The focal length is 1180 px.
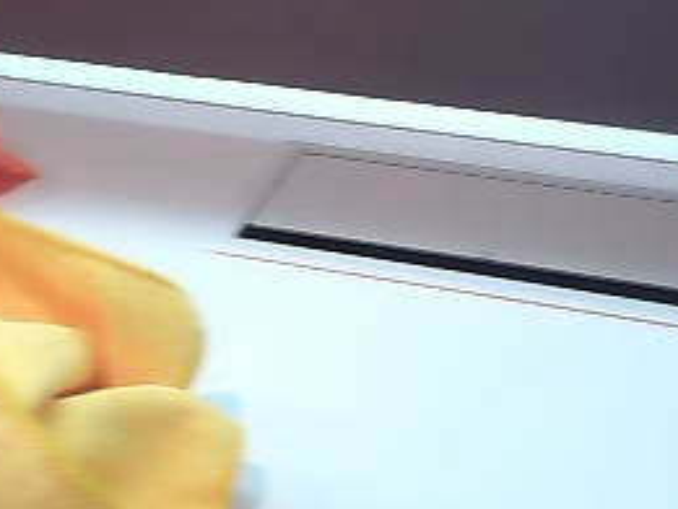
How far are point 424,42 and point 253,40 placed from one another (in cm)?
9.9

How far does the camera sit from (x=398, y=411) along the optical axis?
1.517 ft

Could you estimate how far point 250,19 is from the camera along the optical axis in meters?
0.65

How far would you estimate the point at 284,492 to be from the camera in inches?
16.83

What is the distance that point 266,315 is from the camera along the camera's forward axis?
51.7 centimetres

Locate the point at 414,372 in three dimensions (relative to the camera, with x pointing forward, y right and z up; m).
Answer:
(0.482, 0.031, -0.048)

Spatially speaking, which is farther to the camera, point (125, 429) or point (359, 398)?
point (359, 398)

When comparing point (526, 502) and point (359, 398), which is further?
point (359, 398)

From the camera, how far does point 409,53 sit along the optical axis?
24.81 inches

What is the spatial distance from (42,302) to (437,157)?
0.26m

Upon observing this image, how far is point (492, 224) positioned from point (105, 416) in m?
0.25

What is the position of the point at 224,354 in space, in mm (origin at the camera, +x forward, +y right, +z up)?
(495, -47, -41)

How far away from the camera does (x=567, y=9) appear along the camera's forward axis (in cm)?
58.9

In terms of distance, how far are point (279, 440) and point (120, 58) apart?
31.8 cm

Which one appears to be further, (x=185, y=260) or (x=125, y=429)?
(x=185, y=260)

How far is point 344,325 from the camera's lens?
1.669 ft

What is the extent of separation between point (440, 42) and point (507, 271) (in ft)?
0.48

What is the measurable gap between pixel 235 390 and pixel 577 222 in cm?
19.9

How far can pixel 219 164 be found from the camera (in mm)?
632

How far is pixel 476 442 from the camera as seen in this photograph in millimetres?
447

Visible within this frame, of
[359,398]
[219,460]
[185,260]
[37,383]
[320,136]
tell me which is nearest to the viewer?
[37,383]

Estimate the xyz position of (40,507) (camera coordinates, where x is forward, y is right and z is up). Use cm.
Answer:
(33.8, -8.2, -6.9)

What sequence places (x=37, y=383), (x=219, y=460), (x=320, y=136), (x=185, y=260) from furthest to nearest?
(x=320, y=136) → (x=185, y=260) → (x=219, y=460) → (x=37, y=383)
